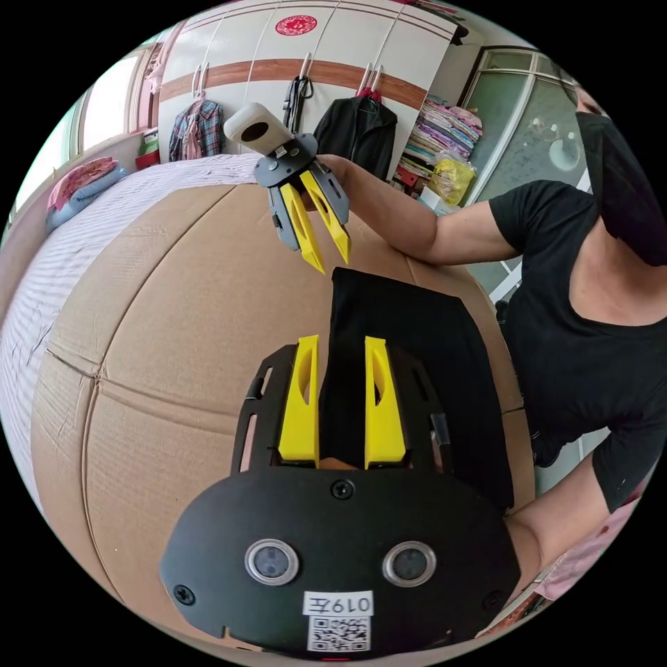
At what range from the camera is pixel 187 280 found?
356mm

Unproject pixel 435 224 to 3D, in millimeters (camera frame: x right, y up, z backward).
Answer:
(300, 345, -481)

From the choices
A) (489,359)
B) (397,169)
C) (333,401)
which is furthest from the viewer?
(397,169)

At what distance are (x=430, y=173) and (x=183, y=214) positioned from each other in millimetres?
3012

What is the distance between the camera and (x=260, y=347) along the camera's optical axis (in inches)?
12.68

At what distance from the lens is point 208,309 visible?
334 mm

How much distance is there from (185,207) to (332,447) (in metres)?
0.924

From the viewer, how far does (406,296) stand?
0.460 meters

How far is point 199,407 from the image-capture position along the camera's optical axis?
24.6 centimetres

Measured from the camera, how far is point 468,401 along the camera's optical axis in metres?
0.343

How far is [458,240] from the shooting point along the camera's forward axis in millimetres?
459

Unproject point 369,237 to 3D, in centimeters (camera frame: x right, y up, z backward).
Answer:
(11.3, 33.6, -58.8)

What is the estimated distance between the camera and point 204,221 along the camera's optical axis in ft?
1.590

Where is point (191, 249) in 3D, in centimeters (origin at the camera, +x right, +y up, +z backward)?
(-38.5, 24.0, -40.8)

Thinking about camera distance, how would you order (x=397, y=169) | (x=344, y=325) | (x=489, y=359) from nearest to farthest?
(x=344, y=325) < (x=489, y=359) < (x=397, y=169)

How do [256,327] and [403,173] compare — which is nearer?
[256,327]

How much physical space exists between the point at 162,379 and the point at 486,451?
24.54 inches

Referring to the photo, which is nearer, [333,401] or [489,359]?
[333,401]

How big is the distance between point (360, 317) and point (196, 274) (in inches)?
15.29

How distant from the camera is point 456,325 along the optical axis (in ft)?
1.476

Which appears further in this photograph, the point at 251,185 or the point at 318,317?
the point at 251,185

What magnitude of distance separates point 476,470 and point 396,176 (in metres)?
3.335

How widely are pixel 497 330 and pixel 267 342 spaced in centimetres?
72.9
